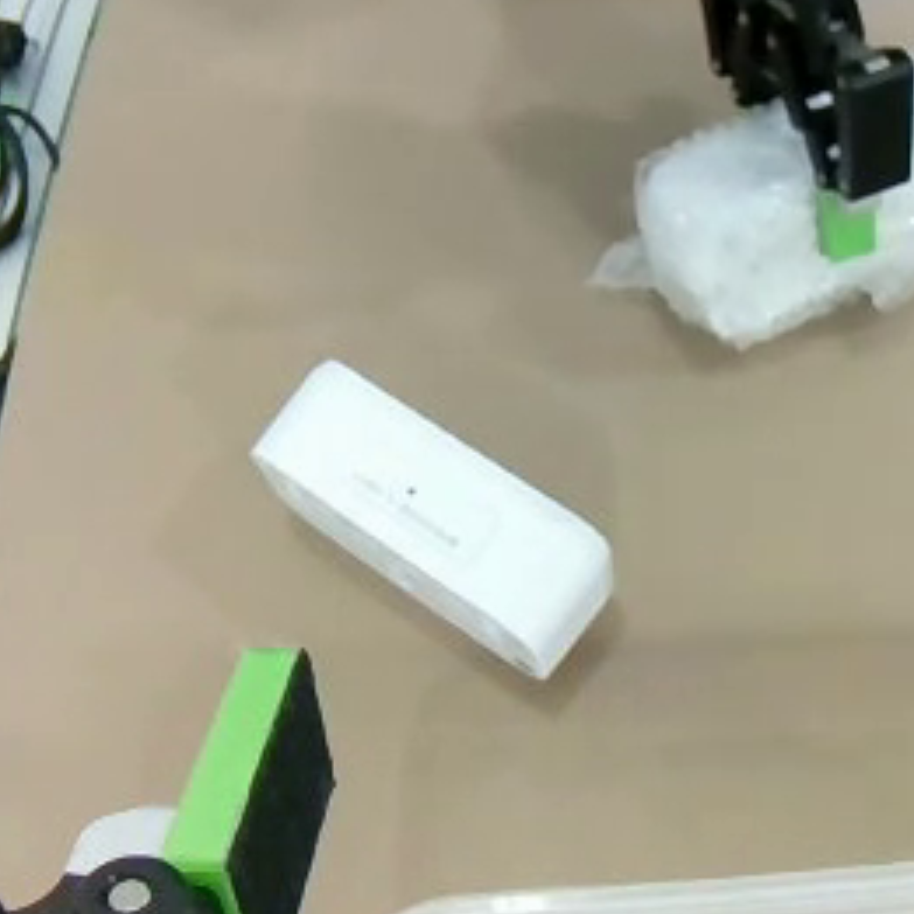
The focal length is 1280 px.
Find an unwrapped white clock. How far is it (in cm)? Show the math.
Pixel: (435, 513)
Edge pixels: (281, 407), (590, 624)
Apparent size = √((590 - 281)² + (624 - 407)²) = 378 px
Physical size ≈ 13.9 cm
Depth = focal length · physical size / apparent size = 1280 · 13.9 / 378 = 47.1 cm
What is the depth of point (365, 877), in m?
0.437
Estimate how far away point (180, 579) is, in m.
0.496
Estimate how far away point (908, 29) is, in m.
0.664
